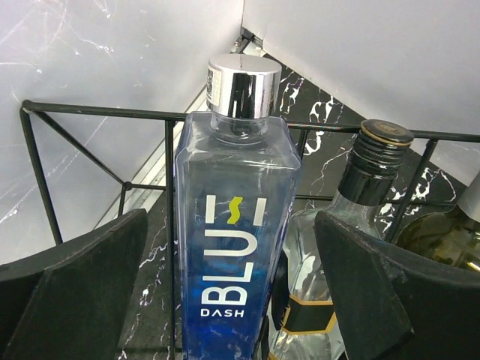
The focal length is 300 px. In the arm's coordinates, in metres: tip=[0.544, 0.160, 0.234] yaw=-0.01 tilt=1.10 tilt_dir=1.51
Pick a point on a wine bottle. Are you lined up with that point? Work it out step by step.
Wine bottle: pixel (445, 238)
Where the gripper would land, going straight down: (230, 218)
Gap right in the picture: about 0.157 m
Gap up in the picture: about -0.007 m
Picture right, in the arm's axes = (cos(yaw), sin(yaw)) = (cos(-0.01), sin(-0.01)) = (1.000, -0.010)
Picture up, in the arm's axes = (-sin(yaw), cos(yaw)) = (0.010, 1.000)
Move = gap right * picture right + gap up * picture up = 0.157 * (1.000, -0.010) + (-0.007) * (0.010, 1.000) = (0.157, -0.009) m
Target = tip + move = (0.544, 0.160) + (0.157, -0.009) = (0.701, 0.151) m
Length of the move = sqrt(0.157^2 + (-0.009)^2) = 0.157 m
Lined up (within 0.02 m)? 0.157 >= 0.02, so no
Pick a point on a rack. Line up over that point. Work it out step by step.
Rack: pixel (31, 108)
Where the gripper would land, going straight down: (230, 218)
Gap right in the picture: about -0.116 m
Gap up in the picture: about 0.064 m
Picture right, in the arm's axes = (cos(yaw), sin(yaw)) = (cos(-0.01), sin(-0.01)) = (1.000, -0.010)
Picture up, in the arm's axes = (-sin(yaw), cos(yaw)) = (0.010, 1.000)
Move = gap right * picture right + gap up * picture up = -0.116 * (1.000, -0.010) + 0.064 * (0.010, 1.000) = (-0.115, 0.065) m
Target = tip + move = (0.544, 0.160) + (-0.115, 0.065) = (0.429, 0.225) m
Length of the move = sqrt((-0.115)^2 + 0.065^2) = 0.132 m
Lined up already (within 0.02 m)? 0.132 >= 0.02, so no
